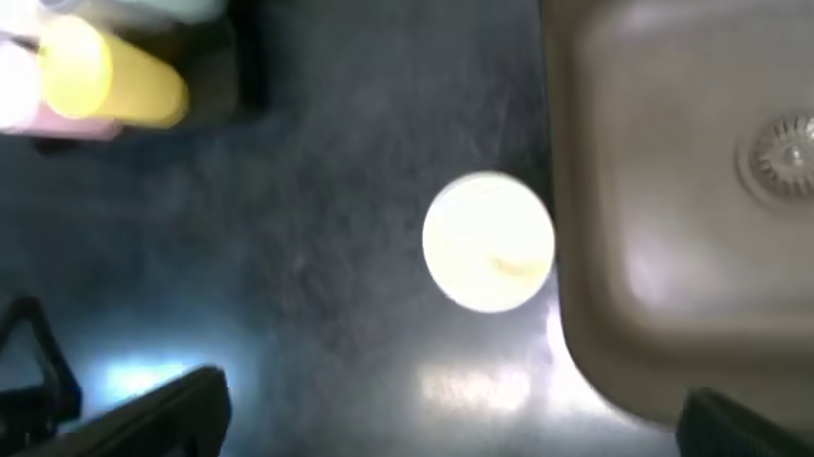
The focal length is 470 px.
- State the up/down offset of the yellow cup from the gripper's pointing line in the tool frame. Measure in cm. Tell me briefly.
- Estimate: 1.1 cm up.
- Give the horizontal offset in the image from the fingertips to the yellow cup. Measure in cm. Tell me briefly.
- Roughly 28.5 cm to the left for the yellow cup.
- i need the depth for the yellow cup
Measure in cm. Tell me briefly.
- It's about 37.0 cm away.
